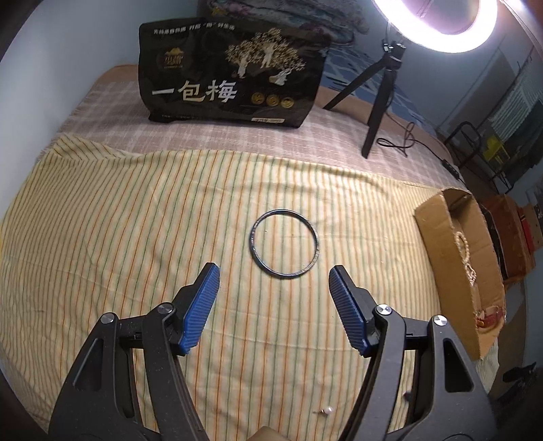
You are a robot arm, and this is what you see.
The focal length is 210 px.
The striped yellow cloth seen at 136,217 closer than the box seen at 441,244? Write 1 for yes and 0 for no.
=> 1
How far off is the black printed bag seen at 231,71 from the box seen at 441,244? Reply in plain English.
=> Roughly 34.9 cm.
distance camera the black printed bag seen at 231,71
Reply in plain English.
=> I'd say 20.9 cm.
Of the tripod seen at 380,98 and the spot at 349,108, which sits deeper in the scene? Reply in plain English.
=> I'd go with the spot at 349,108.
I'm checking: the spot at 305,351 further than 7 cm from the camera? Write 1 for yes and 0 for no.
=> 1
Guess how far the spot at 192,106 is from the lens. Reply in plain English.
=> About 23.5 cm.
